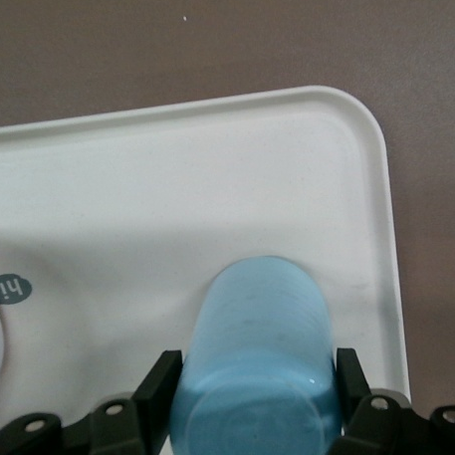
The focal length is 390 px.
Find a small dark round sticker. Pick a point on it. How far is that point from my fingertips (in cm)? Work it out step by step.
Where the fingertips would meet: at (259, 366), depth ≈ 16.4 cm
Small dark round sticker: at (5, 288), depth ≈ 19.6 cm
Forward = object depth − fingertip depth = 19.6 − 16.4 = 3.2 cm
Right of the fingertips ≈ -13.2 cm
Down from the fingertips ≈ -2.8 cm
Straight-line distance = √(forward² + right² + down²) = √(3.2² + (-13.2)² + (-2.8)²) = 13.9 cm
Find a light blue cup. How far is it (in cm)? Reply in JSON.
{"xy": [255, 394], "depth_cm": 11.8}
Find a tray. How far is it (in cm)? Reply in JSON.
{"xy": [112, 215], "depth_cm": 19.4}
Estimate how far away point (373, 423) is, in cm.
10.2
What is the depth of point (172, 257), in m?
0.198
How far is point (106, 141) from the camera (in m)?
0.191
